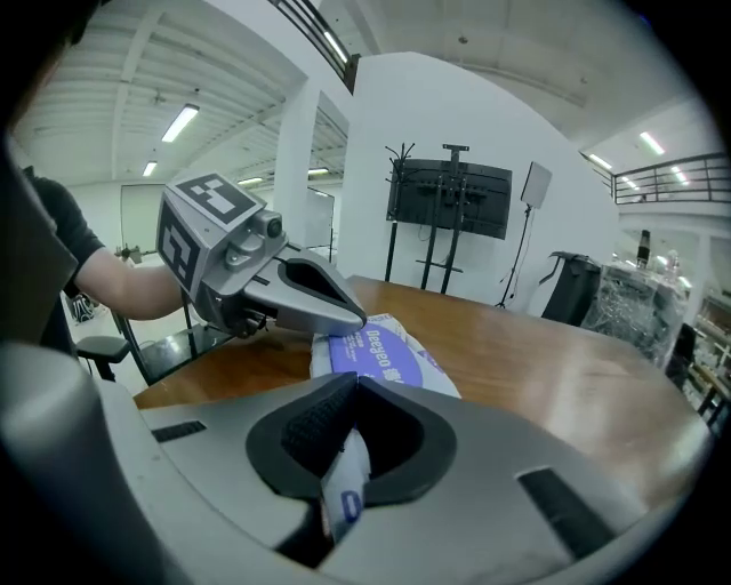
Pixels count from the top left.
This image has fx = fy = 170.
Of the pack at column 383, row 357 and the spot at column 394, row 334, the one with the larger depth is the spot at column 394, row 334.
In this image, the depth of the spot at column 347, row 243 is roughly 226 cm.
The distance between the lens and the spot at column 478, row 295 is 185 cm.
The estimated depth of the spot at column 408, row 251 from the camera is 199 cm.
Comparing the spot at column 503, row 175 with the spot at column 243, row 253, the nearer to the camera is the spot at column 243, row 253.
The camera sees the spot at column 359, row 199 at a depth of 201 cm.
